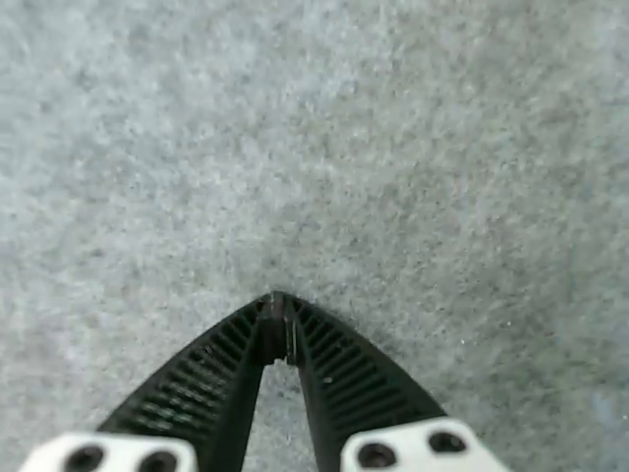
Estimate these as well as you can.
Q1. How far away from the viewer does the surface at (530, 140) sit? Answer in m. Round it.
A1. 0.11 m

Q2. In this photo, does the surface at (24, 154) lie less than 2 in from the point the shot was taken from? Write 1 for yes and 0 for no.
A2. 0

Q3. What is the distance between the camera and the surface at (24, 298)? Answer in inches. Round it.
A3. 5 in

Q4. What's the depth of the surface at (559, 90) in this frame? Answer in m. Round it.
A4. 0.11 m

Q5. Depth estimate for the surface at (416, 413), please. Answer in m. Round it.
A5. 0.08 m

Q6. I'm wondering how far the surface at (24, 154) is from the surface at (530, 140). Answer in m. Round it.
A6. 0.13 m

